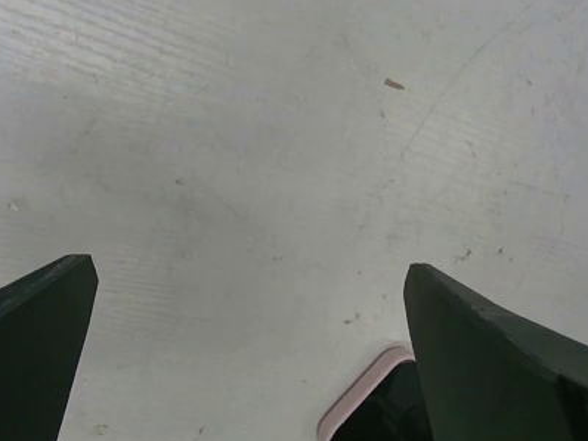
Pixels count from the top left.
Gripper needs to go left or right to reach the phone at x=377, y=428? Return JSON.
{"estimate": "right"}
Tell me how far into the scene the phone at x=377, y=428 sits, measured from the camera. Use inches. Round it. Return JSON.
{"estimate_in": 13}
